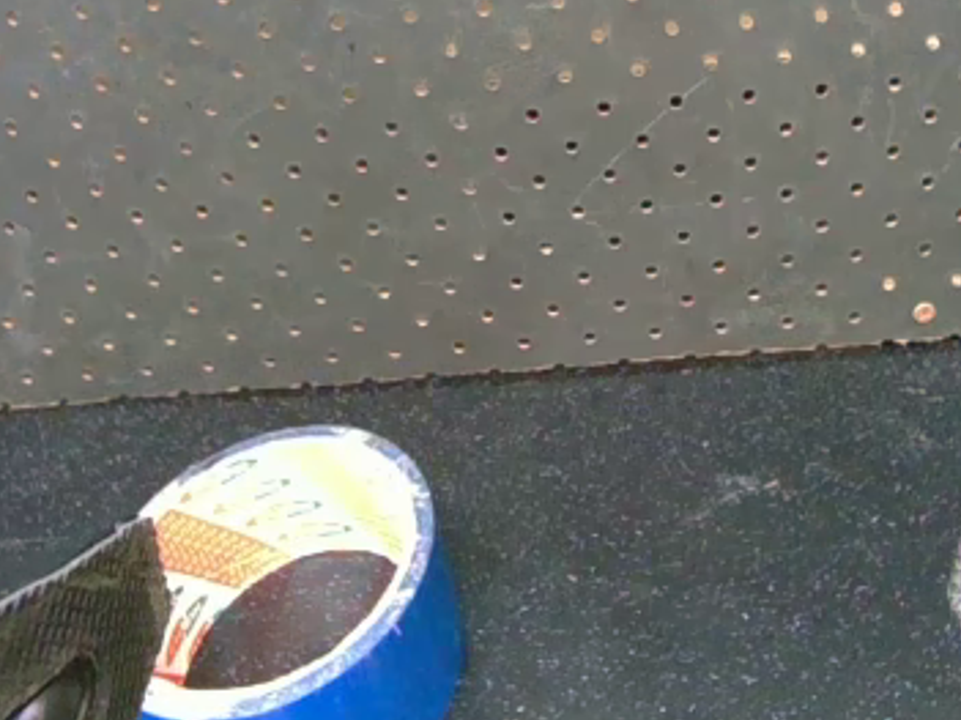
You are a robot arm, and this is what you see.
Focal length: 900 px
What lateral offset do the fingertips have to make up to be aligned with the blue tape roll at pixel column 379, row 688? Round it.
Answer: Left by 4 centimetres
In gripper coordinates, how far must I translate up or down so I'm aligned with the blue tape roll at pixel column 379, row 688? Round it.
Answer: Down by 11 centimetres
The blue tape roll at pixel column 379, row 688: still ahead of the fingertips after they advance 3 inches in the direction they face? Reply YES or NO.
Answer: NO
